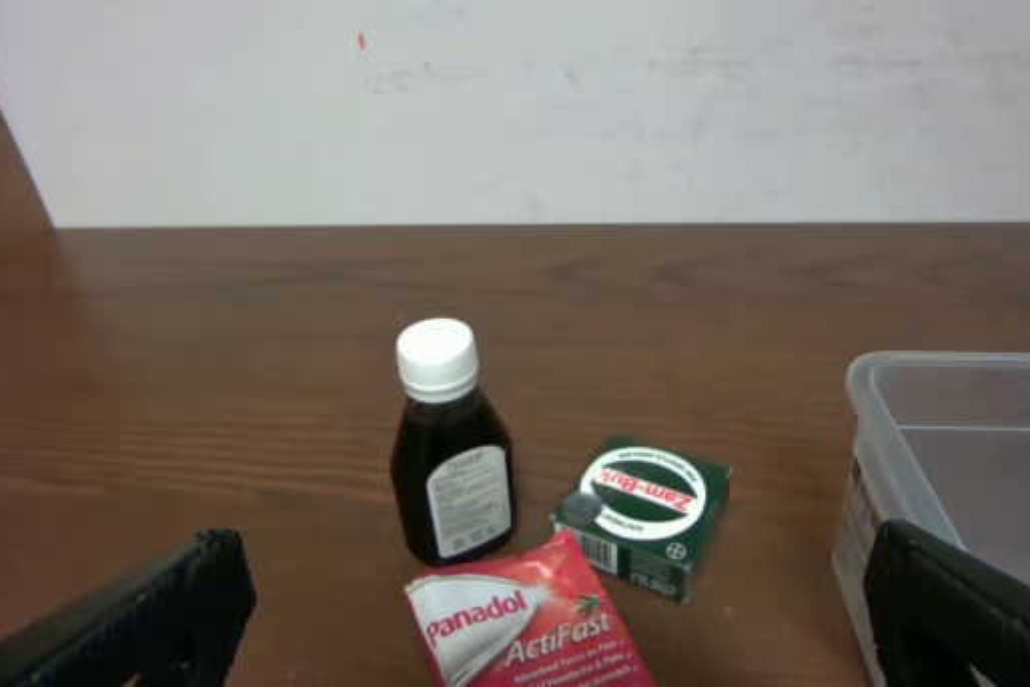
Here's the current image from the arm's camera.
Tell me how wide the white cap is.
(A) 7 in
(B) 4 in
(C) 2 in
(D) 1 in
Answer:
D
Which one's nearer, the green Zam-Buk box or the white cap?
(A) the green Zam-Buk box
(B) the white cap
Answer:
B
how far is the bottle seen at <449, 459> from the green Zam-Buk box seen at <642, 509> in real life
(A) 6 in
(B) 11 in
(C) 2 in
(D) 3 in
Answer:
D
